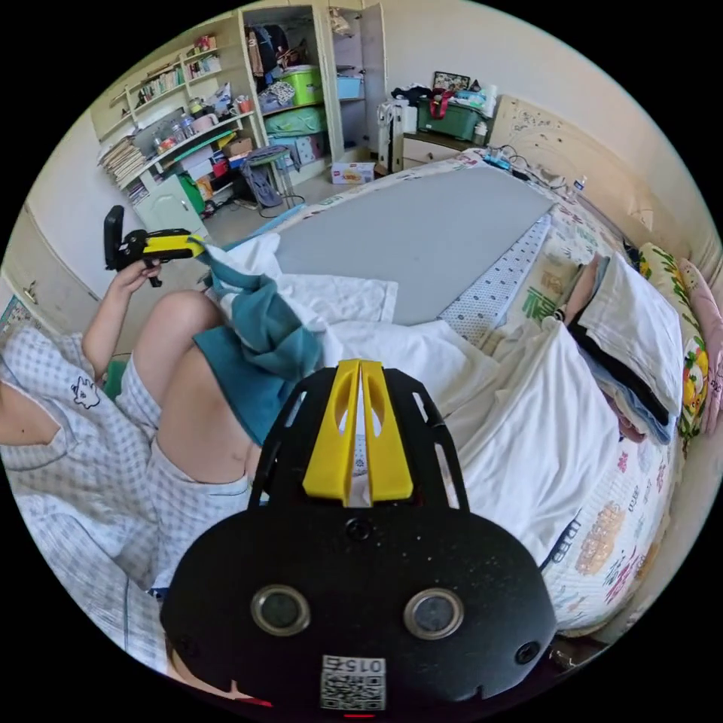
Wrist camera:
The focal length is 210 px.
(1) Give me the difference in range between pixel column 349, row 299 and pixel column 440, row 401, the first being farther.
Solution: ~7.7 cm
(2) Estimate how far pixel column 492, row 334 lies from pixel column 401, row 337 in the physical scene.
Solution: ~20.0 cm
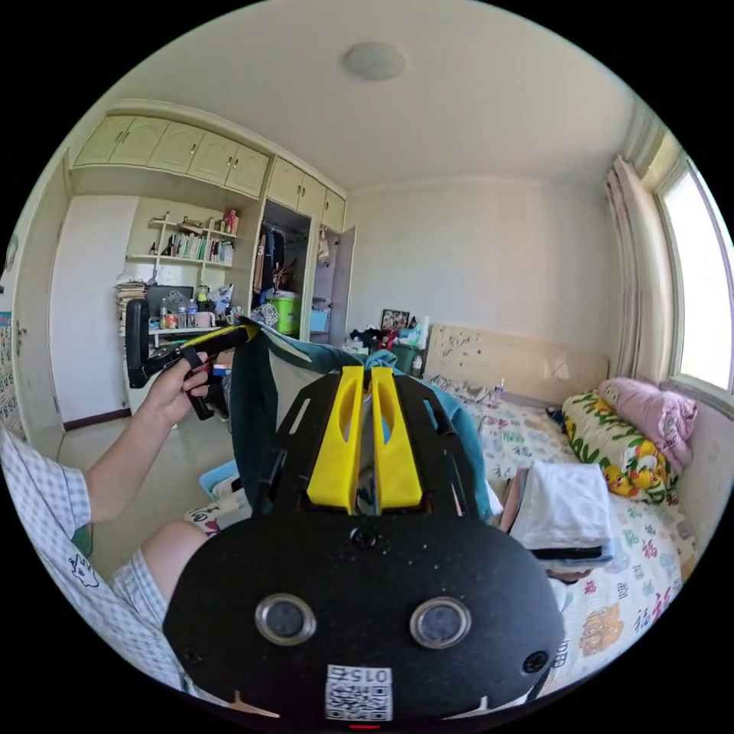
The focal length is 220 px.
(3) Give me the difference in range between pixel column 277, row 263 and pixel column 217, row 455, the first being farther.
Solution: ~99.9 cm
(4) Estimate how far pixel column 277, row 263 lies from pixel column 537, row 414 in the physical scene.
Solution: ~351.0 cm
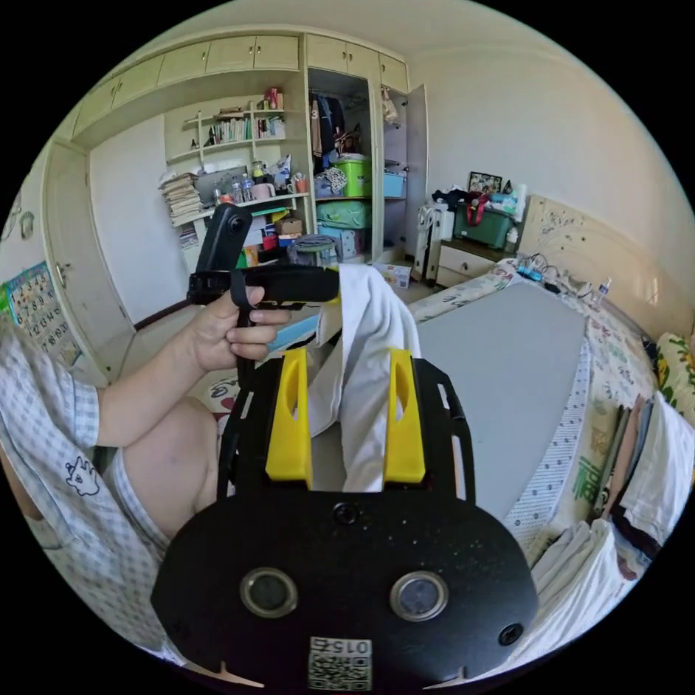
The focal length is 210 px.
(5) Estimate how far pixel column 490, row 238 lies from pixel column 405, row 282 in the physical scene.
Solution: ~96.3 cm
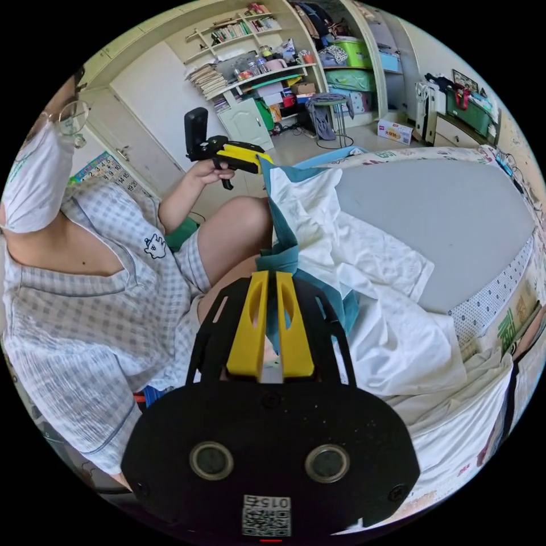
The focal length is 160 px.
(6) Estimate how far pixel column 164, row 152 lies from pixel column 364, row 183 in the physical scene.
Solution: ~293.9 cm
